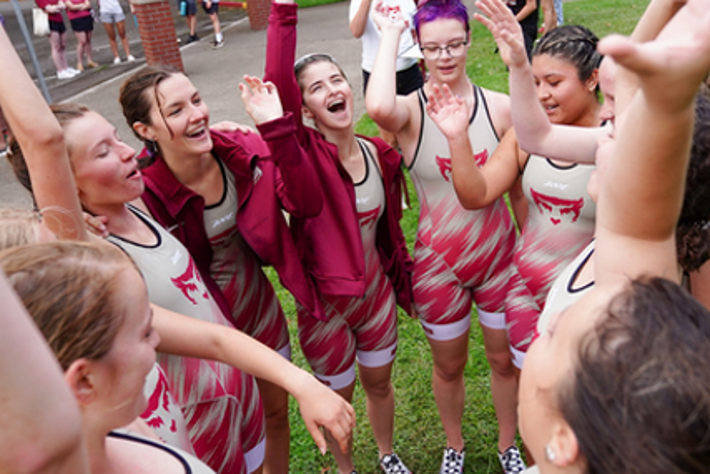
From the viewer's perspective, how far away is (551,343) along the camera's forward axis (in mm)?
1260

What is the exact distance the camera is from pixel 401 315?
4983mm

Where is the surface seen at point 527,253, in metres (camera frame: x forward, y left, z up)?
(2.97, -0.77, -0.08)

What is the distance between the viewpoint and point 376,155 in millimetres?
3239

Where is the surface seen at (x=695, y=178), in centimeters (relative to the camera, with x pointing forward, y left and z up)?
(177, -89, 15)

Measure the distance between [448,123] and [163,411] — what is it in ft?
5.29

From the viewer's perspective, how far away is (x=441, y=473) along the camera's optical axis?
11.3ft

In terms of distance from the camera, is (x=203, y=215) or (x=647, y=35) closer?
(x=647, y=35)

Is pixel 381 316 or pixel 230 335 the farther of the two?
pixel 381 316

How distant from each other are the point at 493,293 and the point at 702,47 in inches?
85.8

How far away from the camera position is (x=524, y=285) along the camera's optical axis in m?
3.05

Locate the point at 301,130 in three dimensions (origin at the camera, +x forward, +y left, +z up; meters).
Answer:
(2.97, 0.24, 0.48)

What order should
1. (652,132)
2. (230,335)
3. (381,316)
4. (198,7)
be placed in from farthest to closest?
(198,7)
(381,316)
(230,335)
(652,132)

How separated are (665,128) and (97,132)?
1926 millimetres

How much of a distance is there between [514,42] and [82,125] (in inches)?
62.8

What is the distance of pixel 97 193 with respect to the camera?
2.34 m

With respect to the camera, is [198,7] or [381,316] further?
[198,7]

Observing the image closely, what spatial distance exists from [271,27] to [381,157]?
0.81 meters

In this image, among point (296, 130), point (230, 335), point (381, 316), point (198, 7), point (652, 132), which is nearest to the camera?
point (652, 132)

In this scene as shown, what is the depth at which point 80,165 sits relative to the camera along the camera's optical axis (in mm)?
2333

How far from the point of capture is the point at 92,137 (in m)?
2.37

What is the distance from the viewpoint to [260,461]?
2.75 meters

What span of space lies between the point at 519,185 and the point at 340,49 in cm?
1004
